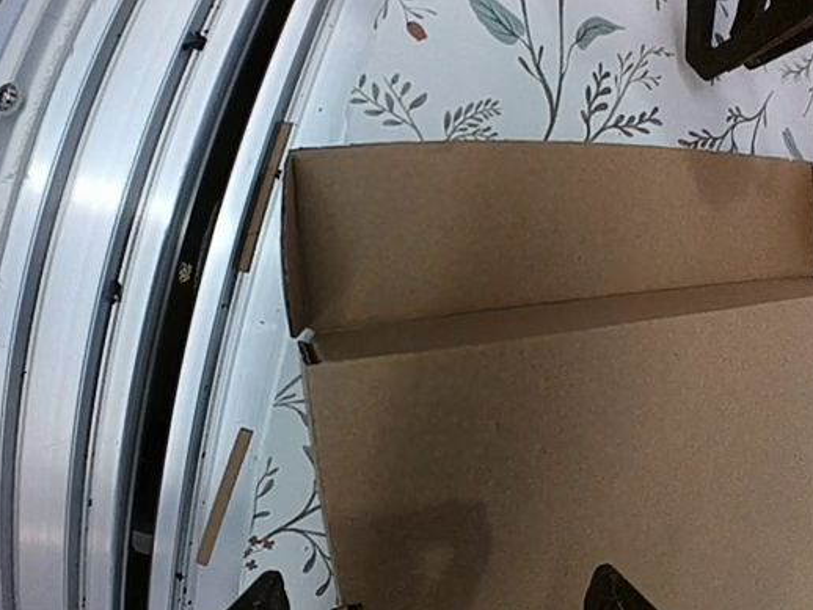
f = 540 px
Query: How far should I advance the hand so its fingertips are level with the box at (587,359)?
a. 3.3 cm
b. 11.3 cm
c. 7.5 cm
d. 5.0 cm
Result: d
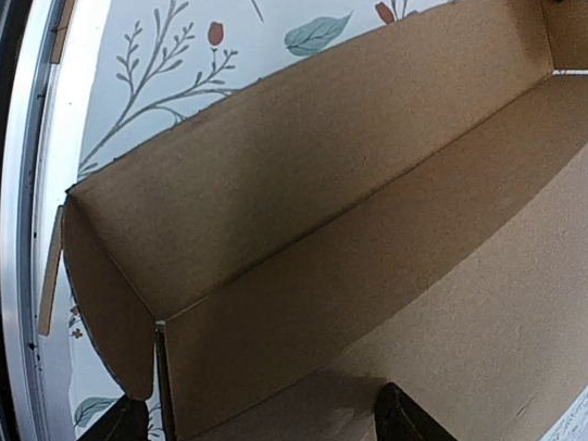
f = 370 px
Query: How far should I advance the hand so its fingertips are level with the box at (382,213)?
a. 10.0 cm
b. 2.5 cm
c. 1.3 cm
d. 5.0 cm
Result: d
